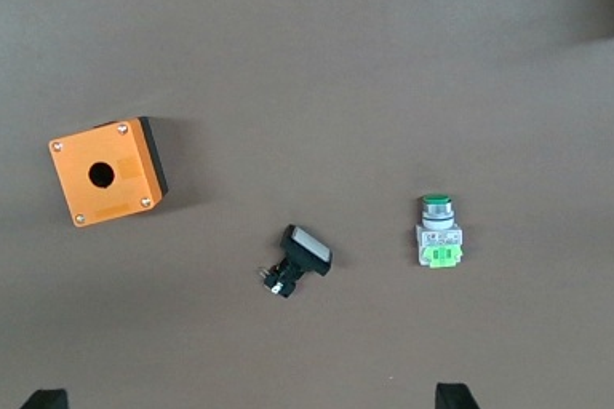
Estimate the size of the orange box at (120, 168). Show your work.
Real span ~ 8.1 cm
Endpoints: (61, 186), (156, 158)
Span in pixels = sqrt((156 - 61)**2 + (186 - 158)**2) = 99 px
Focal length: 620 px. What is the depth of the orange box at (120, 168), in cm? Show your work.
Distance = focal length * real span / span in pixels = 620 * 8.1 / 99 = 50.7 cm
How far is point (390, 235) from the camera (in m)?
0.588
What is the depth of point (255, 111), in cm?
56.8
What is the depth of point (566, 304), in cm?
59.9
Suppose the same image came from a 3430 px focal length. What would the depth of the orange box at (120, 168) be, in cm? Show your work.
Distance = focal length * real span / span in pixels = 3430 * 8.1 / 99 = 280.6 cm
